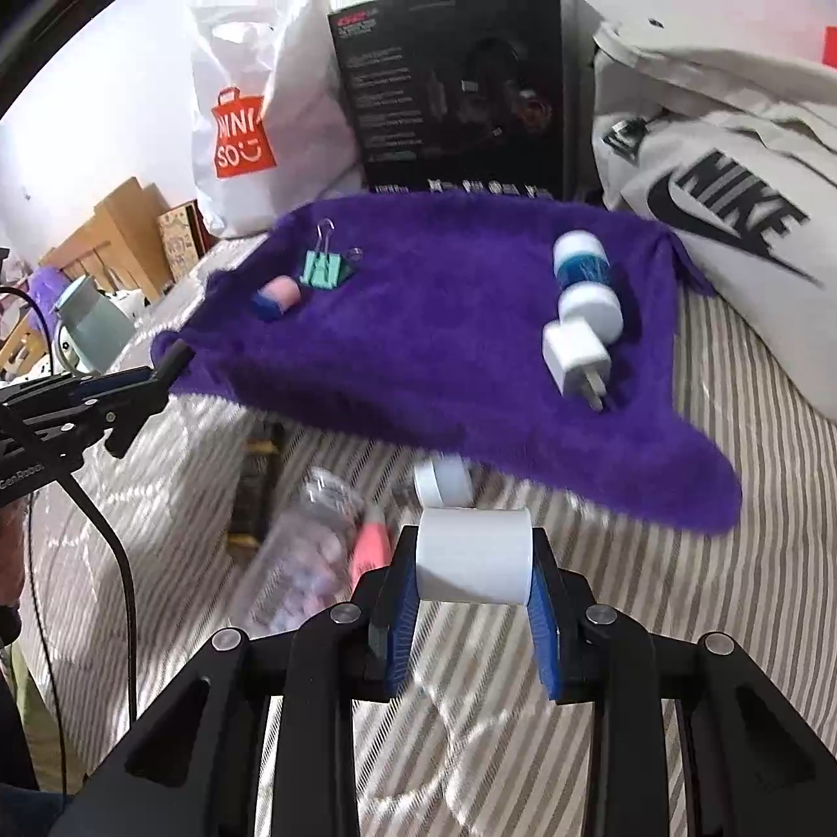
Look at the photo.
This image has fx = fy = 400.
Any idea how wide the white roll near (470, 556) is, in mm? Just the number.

31

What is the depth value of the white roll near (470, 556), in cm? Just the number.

10.1

